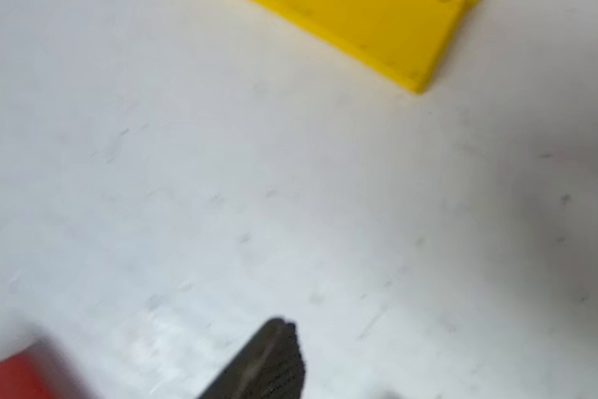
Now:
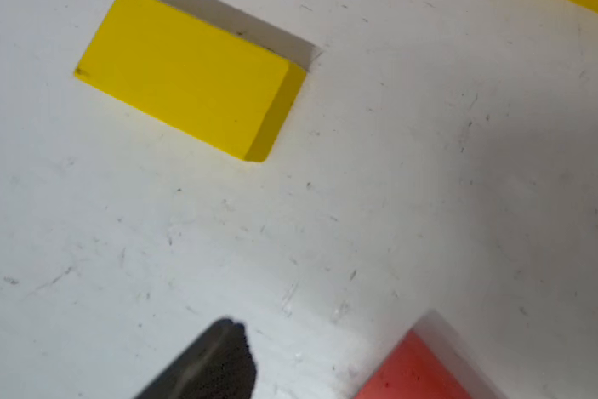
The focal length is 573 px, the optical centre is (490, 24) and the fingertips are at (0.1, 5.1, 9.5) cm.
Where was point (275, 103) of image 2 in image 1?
out of view
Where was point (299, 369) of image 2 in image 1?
out of view
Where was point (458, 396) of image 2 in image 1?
out of view
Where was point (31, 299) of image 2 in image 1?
out of view
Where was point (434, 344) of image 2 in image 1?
[46, 368]
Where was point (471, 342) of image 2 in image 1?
[88, 369]
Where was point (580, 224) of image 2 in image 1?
[227, 249]
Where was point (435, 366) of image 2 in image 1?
[39, 391]
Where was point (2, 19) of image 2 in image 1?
out of view
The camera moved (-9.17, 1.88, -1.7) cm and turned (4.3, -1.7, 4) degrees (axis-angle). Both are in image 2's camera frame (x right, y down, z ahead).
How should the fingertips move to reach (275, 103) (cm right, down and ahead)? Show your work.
In image 1: out of view, so can't triangulate
Depth by eye ≈ 17.2 cm
Right of the camera ≈ -6.5 cm
Down from the camera ≈ 2.2 cm
Offset = (right, down, depth) - fingertips = (-6.5, 2.2, 17.2) - (0.1, 5.1, 9.5) = (-6.6, -2.9, 7.7) cm
Is that point where the fingertips would close? no
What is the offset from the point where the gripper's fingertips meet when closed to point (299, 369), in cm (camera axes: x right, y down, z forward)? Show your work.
In image 1: out of view, so can't triangulate
Depth by eye ≈ 16.6 cm
Right of the camera ≈ -5.6 cm
Down from the camera ≈ 9.3 cm
Offset = (right, down, depth) - fingertips = (-5.6, 9.3, 16.6) - (0.1, 5.1, 9.5) = (-5.7, 4.2, 7.1) cm
Is that point where the fingertips would close? no
